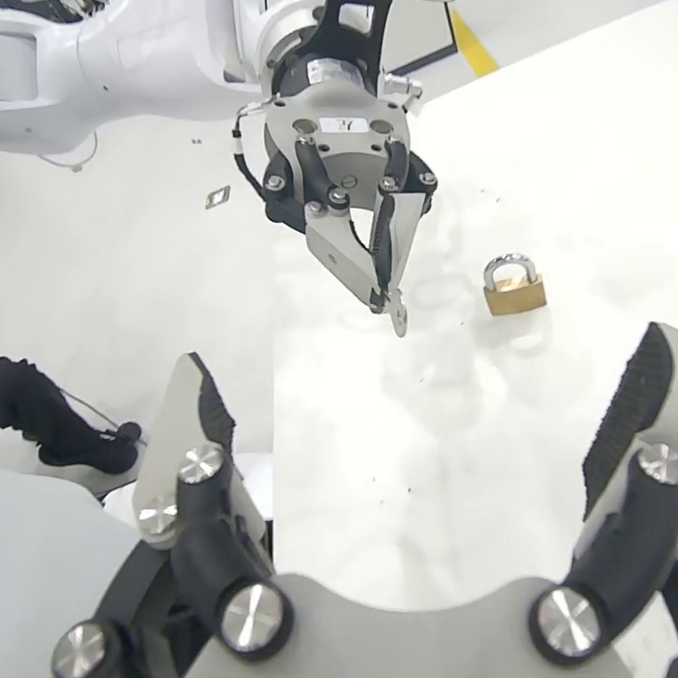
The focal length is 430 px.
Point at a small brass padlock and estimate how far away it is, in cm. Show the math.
Position in the image: (510, 293)
Edges: (483, 289), (541, 278)
Span in the image = sqrt((541 - 483)^2 + (289 - 278)^2) = 59 px
Physical span ≈ 4.3 cm
Depth = focal length * physical span / span in the image = 430 * 4.3 / 59 = 31.3 cm
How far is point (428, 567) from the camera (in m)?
0.27
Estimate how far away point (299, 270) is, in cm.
47.4
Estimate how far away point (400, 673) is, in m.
0.05
